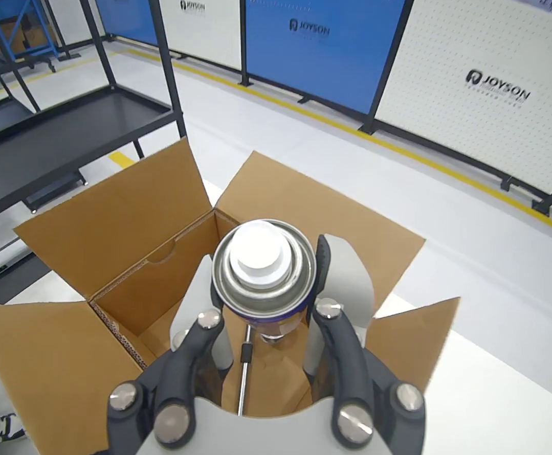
Input: From this vantage point, how far off is the box floor at pixel <273, 372>?
Options: 0.39 m | 0.24 m
Output: 0.39 m
Input: Give me the range from the camera to point <290, 111>.
Options: 1.42 m | 2.42 m
Output: 2.42 m
Input: Which sits closer to the camera, point <355, 92> or the upright spray can at pixel <263, 272>, in this frame?
Options: point <355, 92> | the upright spray can at pixel <263, 272>
Output: the upright spray can at pixel <263, 272>
Input: Please compute the straight-line distance between the box floor at pixel <273, 372> and point <256, 5>.
Options: 7.50 m | 2.91 m | 4.68 m | 12.04 m
Output: 2.91 m
Input: Is distance camera to point <216, 283> smaller than 0.062 m?
Options: Yes | No
Output: No
Input: Point <352, 219> is how far from the camera?
Options: 0.35 m | 0.08 m | 0.17 m
Output: 0.35 m
Input: Depth estimate for point <232, 9>, please.
Options: 2.40 m | 1.32 m | 0.73 m
Output: 2.40 m
Input: Find the depth of point <256, 5>.
Options: 2.26 m | 1.38 m | 0.51 m | 0.84 m
Output: 2.26 m
